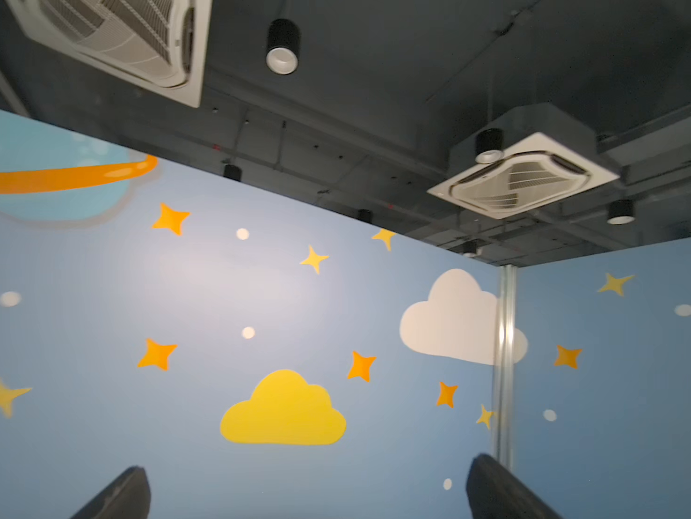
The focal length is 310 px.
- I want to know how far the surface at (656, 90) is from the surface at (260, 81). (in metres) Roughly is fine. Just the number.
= 2.2
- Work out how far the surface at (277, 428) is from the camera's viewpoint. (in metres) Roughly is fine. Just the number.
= 0.5
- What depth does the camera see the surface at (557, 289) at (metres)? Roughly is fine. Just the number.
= 0.8
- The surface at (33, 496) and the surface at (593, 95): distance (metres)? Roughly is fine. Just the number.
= 2.7
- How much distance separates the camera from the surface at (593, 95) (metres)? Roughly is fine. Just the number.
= 2.0
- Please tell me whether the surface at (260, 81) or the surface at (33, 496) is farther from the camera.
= surface at (260, 81)
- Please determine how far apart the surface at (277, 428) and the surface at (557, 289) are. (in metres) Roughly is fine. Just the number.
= 0.7
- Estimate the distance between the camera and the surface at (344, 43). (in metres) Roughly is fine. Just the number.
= 1.8
